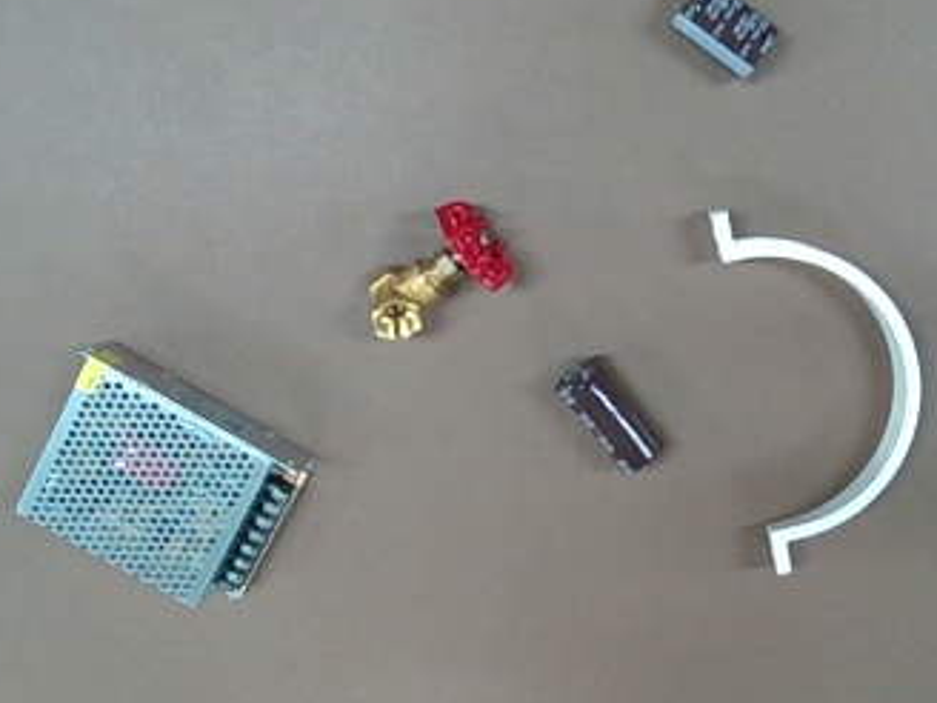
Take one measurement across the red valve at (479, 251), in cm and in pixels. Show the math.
Physical size ≈ 4.9 cm
Opposite edges: (444, 203), (502, 283)
Apparent size = √((502 - 444)² + (283 - 203)²) = 99 px
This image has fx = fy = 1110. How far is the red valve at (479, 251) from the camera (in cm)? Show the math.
Distance from the camera = focal length × physical size / apparent size = 1110 × 4.9 / 99 = 54.9 cm
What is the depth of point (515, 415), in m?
0.610
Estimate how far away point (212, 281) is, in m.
0.597
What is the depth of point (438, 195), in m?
0.583
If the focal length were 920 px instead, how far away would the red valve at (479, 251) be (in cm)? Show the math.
Distance from the camera = focal length × physical size / apparent size = 920 × 4.9 / 99 = 45.5 cm
